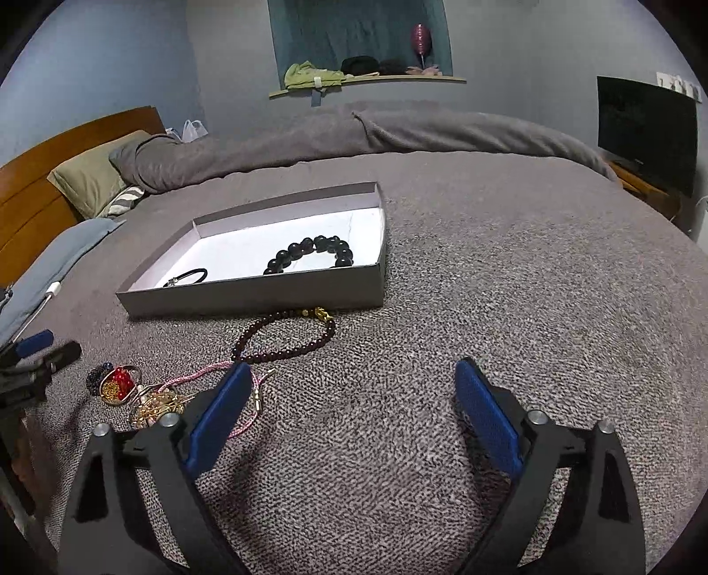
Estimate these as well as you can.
[request] At which pixel can you see a rolled grey duvet, and how far away, in centimetres?
[reply] (354, 133), 64.5 centimetres
[request] Point to the gray box.
[reply] (252, 297)
[request] how far past the spot at (227, 306) is the spot at (264, 222), depth-wise
[reply] roughly 15.4 centimetres
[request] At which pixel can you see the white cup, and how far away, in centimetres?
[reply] I can't see the white cup here.
